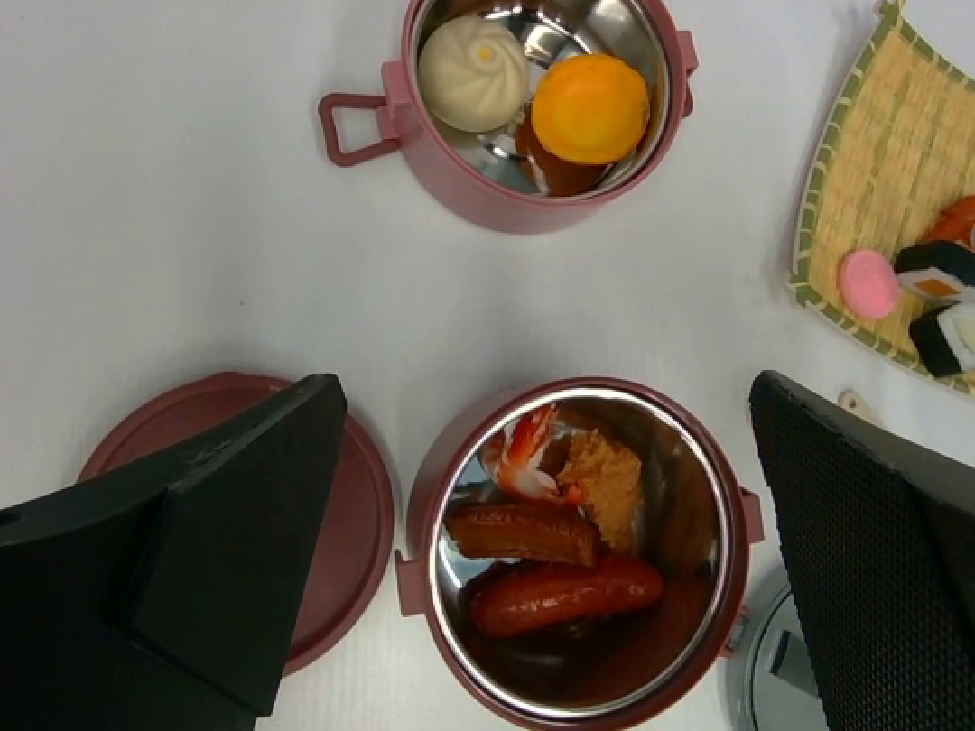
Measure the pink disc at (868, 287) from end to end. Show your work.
True size ~ 4.3 cm
Edges: (868, 249), (868, 318)
Size in pixels = 318 - 249 = 69 px
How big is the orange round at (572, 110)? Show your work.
True size ~ 6.2 cm
Edges: (531, 110), (649, 110)
Size in pixels = 649 - 531 = 118 px
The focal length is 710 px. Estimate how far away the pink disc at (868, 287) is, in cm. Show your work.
Depth = focal length * true size / size in pixels = 710 * 4.3 / 69 = 44.2 cm
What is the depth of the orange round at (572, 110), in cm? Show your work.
Depth = focal length * true size / size in pixels = 710 * 6.2 / 118 = 37.3 cm
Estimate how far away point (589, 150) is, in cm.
37.1
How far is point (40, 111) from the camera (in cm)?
33.4
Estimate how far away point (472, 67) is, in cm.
35.2
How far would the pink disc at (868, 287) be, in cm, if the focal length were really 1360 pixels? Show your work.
Depth = focal length * true size / size in pixels = 1360 * 4.3 / 69 = 84.8 cm
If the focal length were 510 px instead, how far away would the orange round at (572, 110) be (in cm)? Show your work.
Depth = focal length * true size / size in pixels = 510 * 6.2 / 118 = 26.8 cm
